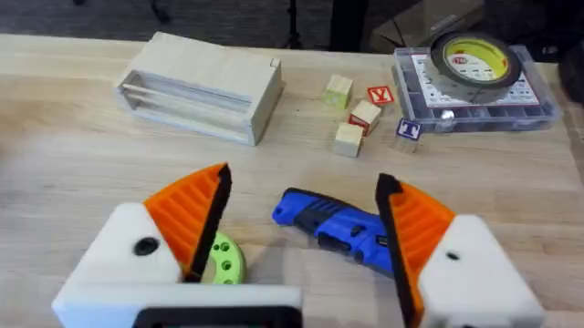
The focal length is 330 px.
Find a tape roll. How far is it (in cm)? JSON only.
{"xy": [473, 66], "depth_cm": 45.5}
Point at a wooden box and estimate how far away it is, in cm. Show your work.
Pixel: (195, 85)
Edge pixels: (128, 67), (275, 105)
Span in the image = sqrt((275 - 128)^2 + (105 - 67)^2) = 152 px
True span: about 19.3 cm
Distance = focal length * true span / span in the image = 330 * 19.3 / 152 = 41.9 cm
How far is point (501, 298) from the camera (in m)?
0.101
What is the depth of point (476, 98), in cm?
42.2
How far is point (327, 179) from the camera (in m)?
0.407
